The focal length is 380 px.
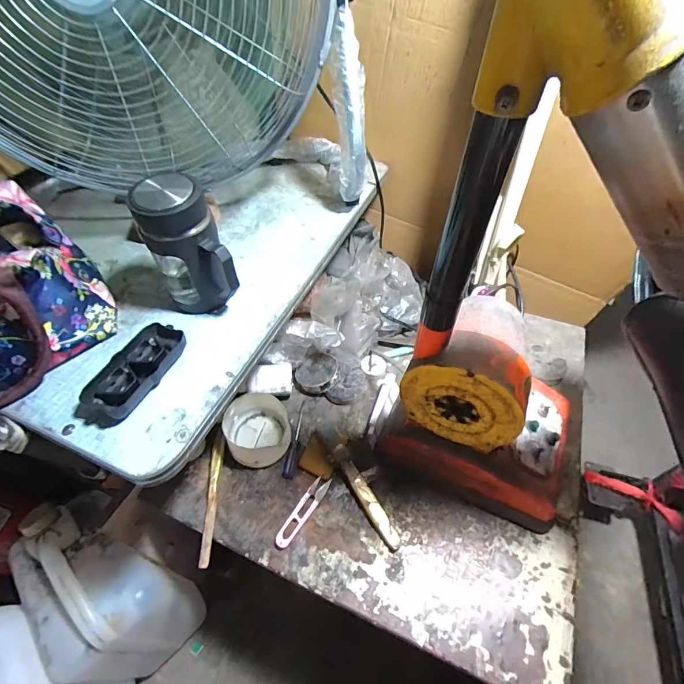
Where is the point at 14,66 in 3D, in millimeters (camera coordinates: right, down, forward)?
(-361, -303, 415)

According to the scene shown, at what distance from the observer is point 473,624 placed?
16.67 inches

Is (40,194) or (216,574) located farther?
(216,574)

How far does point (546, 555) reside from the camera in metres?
0.464

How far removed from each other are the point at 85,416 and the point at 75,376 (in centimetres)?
6.3

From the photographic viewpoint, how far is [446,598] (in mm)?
440

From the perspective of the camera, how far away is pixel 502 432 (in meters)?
0.402

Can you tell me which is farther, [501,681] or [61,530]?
[61,530]

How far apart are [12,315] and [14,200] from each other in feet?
0.491

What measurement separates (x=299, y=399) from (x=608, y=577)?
0.748 m

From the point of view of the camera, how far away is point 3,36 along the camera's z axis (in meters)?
0.381

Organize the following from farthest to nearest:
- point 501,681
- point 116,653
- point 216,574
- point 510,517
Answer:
point 216,574, point 116,653, point 510,517, point 501,681

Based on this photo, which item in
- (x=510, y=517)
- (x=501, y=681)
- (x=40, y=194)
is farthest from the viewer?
(x=40, y=194)

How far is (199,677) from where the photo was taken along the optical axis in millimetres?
690

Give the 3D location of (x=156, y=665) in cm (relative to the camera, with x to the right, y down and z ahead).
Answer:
(-33.2, 57.9, 67.5)

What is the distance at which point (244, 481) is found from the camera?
527 mm

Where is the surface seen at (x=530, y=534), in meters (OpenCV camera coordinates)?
(0.240, 0.245, 0.480)

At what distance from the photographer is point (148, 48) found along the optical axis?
0.404m

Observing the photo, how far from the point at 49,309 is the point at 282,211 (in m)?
0.358

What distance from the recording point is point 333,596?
442 mm

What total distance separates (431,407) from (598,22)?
33.9 centimetres

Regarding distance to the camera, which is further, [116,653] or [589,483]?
[589,483]

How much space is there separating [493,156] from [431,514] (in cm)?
43.3
